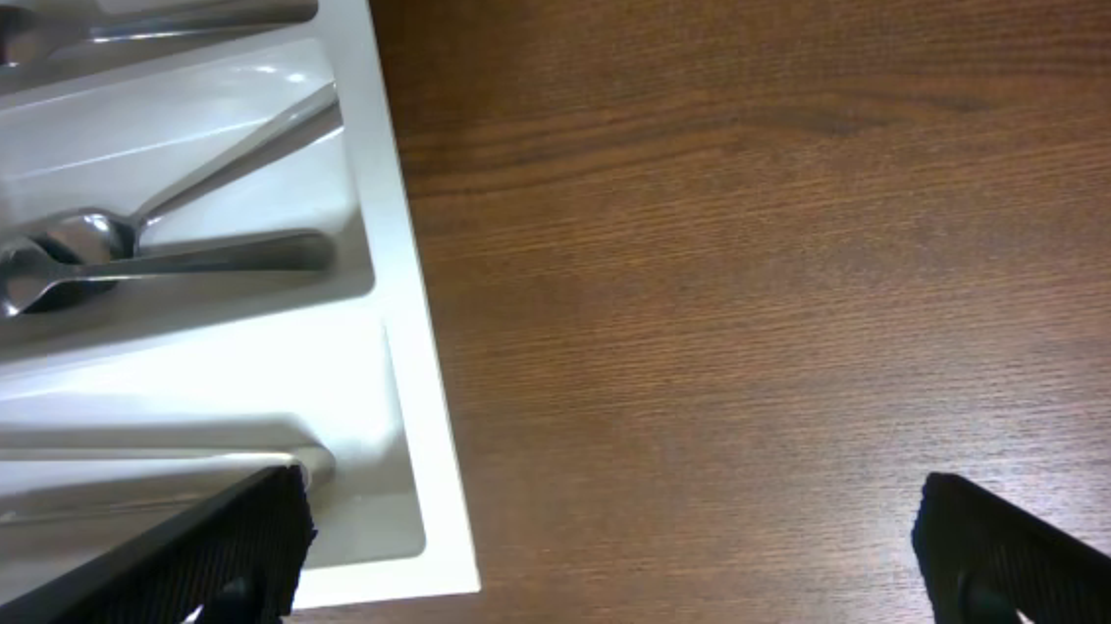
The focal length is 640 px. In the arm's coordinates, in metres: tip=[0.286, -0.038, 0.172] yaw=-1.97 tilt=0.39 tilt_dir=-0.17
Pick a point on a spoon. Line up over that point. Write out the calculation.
Spoon: at (26, 271)
Going straight down, the gripper lands at: (648, 326)
Offset right in the image ≈ -0.293 m
Offset up in the image ≈ 0.021 m
Image right, in the arm's axes = (cos(yaw), sin(yaw)) = (cos(-1.97), sin(-1.97)) = (-0.389, -0.921)
Image up, in the arm's axes = (-sin(yaw), cos(yaw)) = (0.921, -0.389)
Move = offset right × image right + offset up × image up = -0.293 × (-0.389, -0.921) + 0.021 × (0.921, -0.389) = (0.133, 0.262) m
New position = tip + move = (0.286, -0.038) + (0.133, 0.262) = (0.419, 0.224) m
Distance to move = √(0.133² + 0.262²) = 0.294 m
Lined up before moving (within 0.02 m)? 0.294 ≥ 0.02, so no
